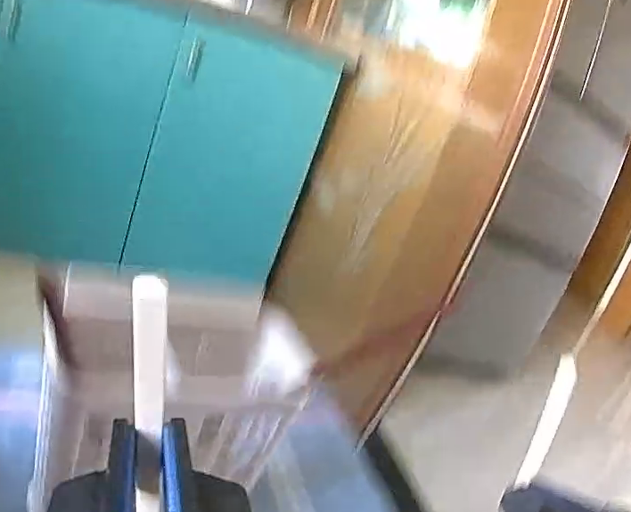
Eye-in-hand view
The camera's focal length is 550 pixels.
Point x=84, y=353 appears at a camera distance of 27.5 centimeters.
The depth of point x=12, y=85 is 106.4 centimeters.
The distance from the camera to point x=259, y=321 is 34.0 centimeters.
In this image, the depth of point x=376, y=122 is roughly 129.8 centimeters.
